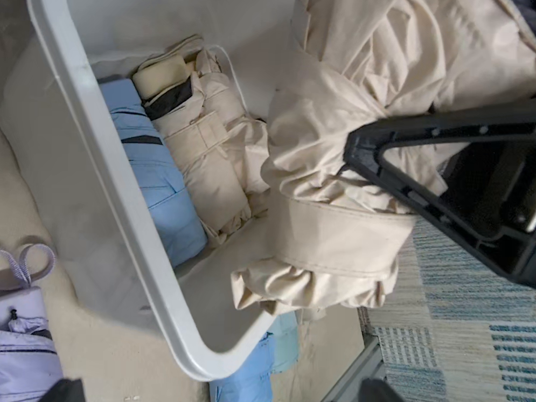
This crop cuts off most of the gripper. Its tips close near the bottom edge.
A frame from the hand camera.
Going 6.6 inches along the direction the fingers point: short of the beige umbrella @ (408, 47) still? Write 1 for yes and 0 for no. 0
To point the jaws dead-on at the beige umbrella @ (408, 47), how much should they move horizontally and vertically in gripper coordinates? Move 7.3 centimetres right and 7.1 centimetres up.
